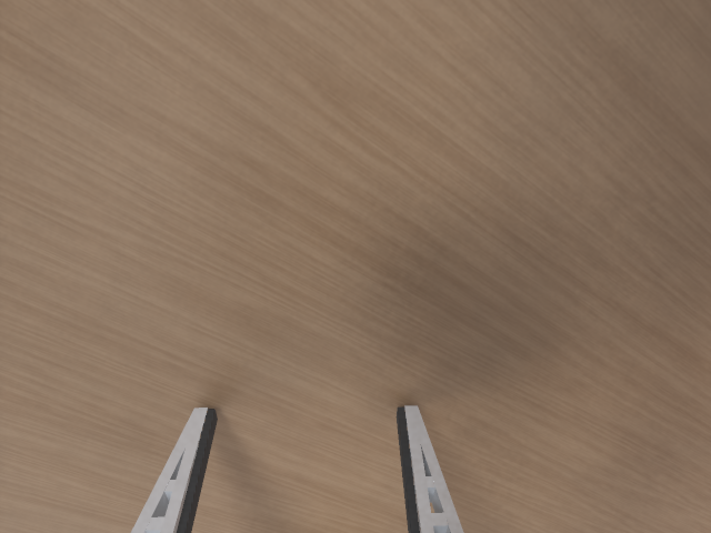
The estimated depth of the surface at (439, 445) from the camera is 15.6 cm.
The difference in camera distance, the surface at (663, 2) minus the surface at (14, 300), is -3.4 cm.
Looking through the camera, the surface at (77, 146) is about 9.3 cm away.
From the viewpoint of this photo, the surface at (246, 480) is 16.5 cm away.
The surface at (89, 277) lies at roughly 11.2 cm from the camera.
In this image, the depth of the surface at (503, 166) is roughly 9.8 cm.
